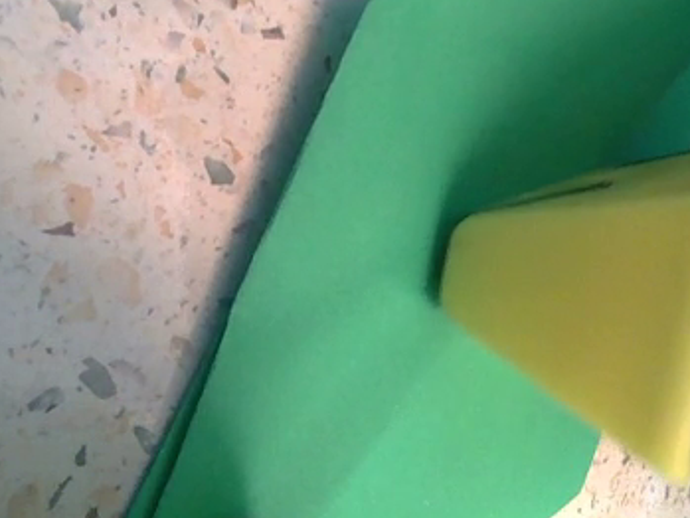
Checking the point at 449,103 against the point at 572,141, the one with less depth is the point at 449,103.
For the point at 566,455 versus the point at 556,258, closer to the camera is the point at 556,258.
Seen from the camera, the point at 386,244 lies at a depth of 104mm.
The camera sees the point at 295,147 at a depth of 94mm.
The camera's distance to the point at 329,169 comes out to 95mm.
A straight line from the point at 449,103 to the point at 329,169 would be 23mm long.
